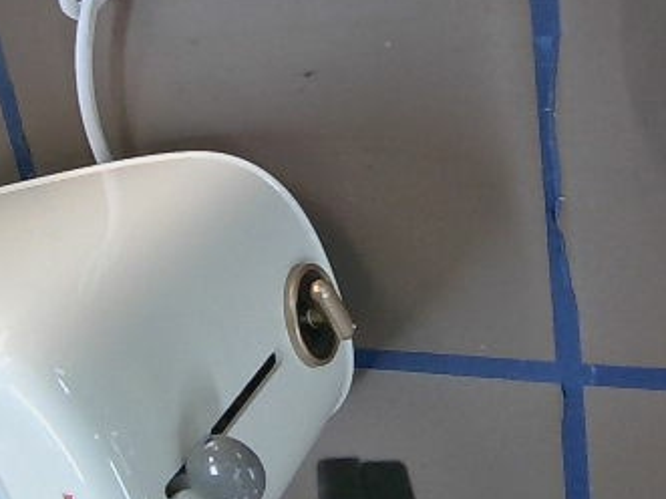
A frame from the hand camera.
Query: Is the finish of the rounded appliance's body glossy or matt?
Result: Glossy
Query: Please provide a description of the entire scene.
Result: A rounded white appliance with a bronze-coloured dial, a slot and a grey ball-shaped knob occupies the left side of the view. A white cord extends behind it across a brownish surface divided by strips of blue tape. A dark object is partly visible at the bottom edge.
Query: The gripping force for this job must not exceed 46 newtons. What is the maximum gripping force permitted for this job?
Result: The maximum permitted gripping force is 46 newtons.
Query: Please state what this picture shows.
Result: The picture shows part of a glossy white appliance, resembling a toaster, resting on a brownish surface marked with blue tape.
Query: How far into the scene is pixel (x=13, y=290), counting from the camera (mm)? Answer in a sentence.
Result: The depth is 289 millimetres.
